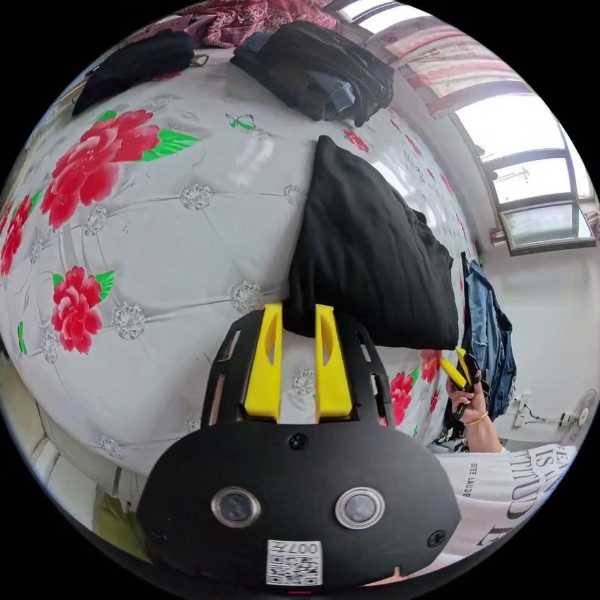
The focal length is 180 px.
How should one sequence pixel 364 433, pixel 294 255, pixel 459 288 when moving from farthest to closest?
1. pixel 459 288
2. pixel 294 255
3. pixel 364 433

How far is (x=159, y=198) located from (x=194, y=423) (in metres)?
0.221

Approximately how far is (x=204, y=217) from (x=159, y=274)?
6.9 cm

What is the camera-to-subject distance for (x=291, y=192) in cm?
19.5

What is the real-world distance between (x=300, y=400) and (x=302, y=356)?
0.055 m

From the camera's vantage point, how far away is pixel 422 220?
0.354 meters

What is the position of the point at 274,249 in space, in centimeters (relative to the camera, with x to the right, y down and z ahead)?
(-2.9, -6.1, 18.2)

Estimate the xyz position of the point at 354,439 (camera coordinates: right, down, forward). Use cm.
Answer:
(1.7, 4.3, 4.5)

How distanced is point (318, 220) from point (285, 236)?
44 millimetres

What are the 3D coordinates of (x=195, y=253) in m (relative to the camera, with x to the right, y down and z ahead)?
(-0.098, -0.049, 0.142)

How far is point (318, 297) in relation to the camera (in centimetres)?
18.0

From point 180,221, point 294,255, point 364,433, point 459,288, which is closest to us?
point 364,433

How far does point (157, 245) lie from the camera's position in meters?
0.123

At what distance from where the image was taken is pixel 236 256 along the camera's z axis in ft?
0.532

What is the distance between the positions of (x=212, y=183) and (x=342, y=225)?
6.13 inches

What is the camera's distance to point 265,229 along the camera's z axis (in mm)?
177

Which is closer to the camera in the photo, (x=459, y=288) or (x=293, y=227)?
(x=293, y=227)

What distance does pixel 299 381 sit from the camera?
0.192 meters

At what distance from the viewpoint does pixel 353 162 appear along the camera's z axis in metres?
0.216

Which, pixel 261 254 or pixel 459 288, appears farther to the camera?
pixel 459 288

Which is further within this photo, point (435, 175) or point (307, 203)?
point (435, 175)

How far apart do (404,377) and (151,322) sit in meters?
0.395

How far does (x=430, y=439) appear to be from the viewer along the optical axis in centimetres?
44.9
